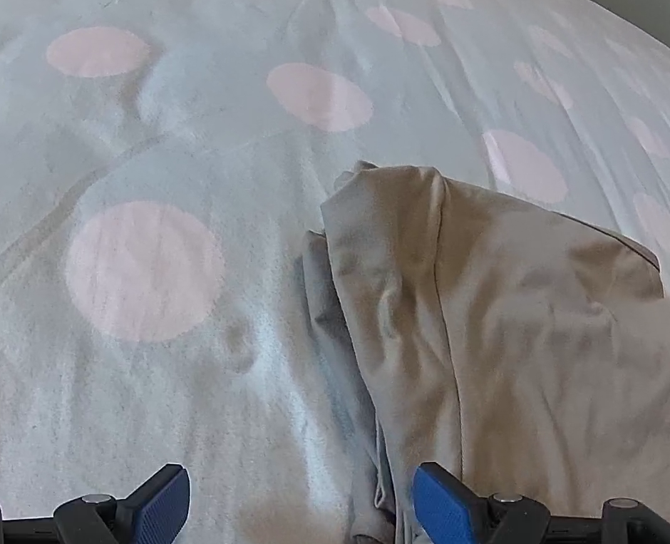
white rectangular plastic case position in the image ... No white rectangular plastic case in this image.
camera depth of the point at 471,344 ... 0.21m.
distance the bed at 88,192 to the point at 353,96 ... 0.19m.
closer to camera (the point at 633,127 vs the beige garment at 514,329) ... The beige garment at 514,329.
